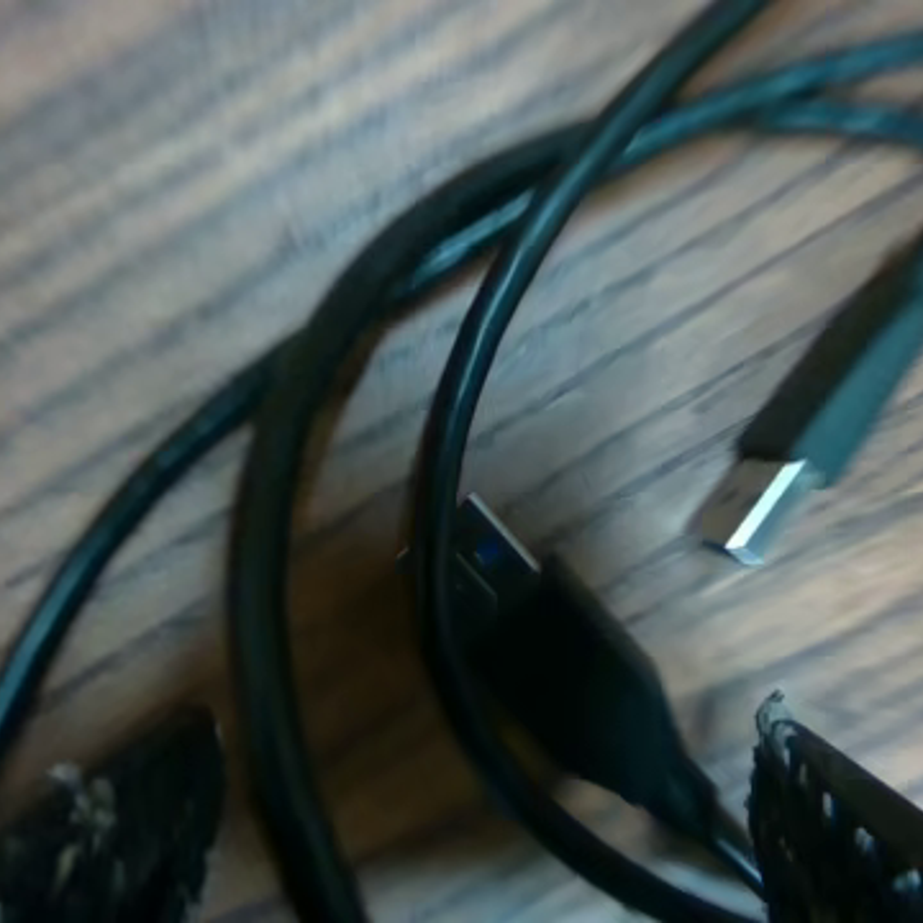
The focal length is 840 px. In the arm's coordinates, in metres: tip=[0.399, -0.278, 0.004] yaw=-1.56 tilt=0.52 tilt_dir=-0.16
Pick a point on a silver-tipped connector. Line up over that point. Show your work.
Silver-tipped connector: at (749, 503)
Spot straight below the gripper: (487, 745)
Offset right in the picture ≈ 0.032 m
Offset up in the picture ≈ 0.030 m
Picture right, in the arm's axes = (cos(yaw), sin(yaw)) = (cos(-1.56), sin(-1.56)) = (0.011, -1.000)
Picture up, in the arm's axes = (-sin(yaw), cos(yaw)) = (1.000, 0.011)
Move = offset right × picture right + offset up × picture up = 0.032 × (0.011, -1.000) + 0.030 × (1.000, 0.011) = (0.030, -0.032) m
Goal = tip + move = (0.399, -0.278) + (0.030, -0.032) = (0.429, -0.310) m
Distance to move = √(0.030² + (-0.032)²) = 0.044 m
Lined up to begin with (within 0.02 m)? 0.044 ≥ 0.02, so no
